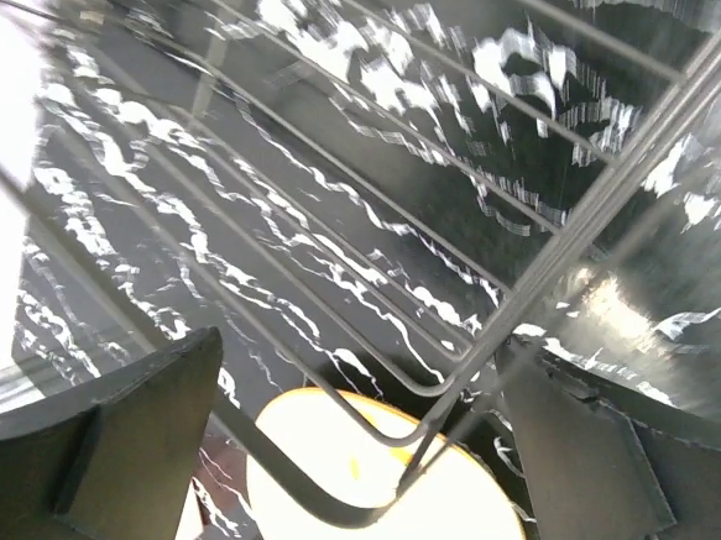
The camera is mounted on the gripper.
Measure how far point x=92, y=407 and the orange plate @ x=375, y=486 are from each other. 26.6 cm.
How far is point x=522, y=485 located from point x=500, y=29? 23.5 cm.
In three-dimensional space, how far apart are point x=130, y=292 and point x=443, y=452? 29.1 cm.
